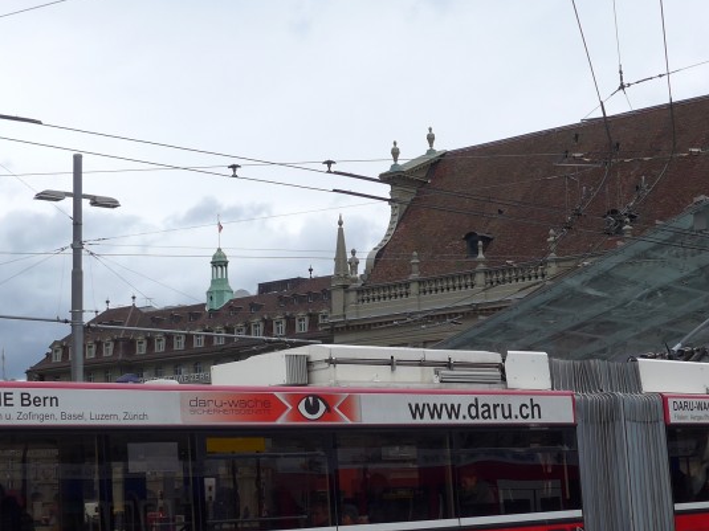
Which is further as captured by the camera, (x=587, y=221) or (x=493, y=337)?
(x=587, y=221)

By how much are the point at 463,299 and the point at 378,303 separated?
599cm

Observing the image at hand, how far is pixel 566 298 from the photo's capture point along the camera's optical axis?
31.0 meters

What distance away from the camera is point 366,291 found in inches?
2607

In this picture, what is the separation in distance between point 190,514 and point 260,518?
0.74 meters

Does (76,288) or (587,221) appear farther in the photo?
(587,221)

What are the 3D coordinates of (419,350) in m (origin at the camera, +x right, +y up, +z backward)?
(0.65, -0.85, -13.62)

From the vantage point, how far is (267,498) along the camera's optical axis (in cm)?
1197

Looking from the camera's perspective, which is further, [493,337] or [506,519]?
[493,337]

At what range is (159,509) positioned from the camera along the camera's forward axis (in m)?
11.2

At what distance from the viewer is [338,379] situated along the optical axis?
43.0 ft

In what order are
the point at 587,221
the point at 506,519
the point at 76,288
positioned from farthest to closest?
the point at 587,221 > the point at 76,288 > the point at 506,519

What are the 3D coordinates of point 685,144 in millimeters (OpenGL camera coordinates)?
(14520, 5240, -60590)

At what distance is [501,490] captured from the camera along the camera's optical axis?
14.0 meters

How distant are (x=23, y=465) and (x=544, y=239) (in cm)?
5332

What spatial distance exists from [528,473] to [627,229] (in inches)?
1410

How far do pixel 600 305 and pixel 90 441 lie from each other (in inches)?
869

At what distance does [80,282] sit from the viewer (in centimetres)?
2604

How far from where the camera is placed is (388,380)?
44.4 feet

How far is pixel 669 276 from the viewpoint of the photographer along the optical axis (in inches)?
1186

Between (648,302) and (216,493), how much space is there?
21.7 metres

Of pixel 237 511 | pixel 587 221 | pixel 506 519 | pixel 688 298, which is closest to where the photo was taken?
pixel 237 511

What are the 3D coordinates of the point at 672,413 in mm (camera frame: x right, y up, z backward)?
(3832, -1792, -16410)
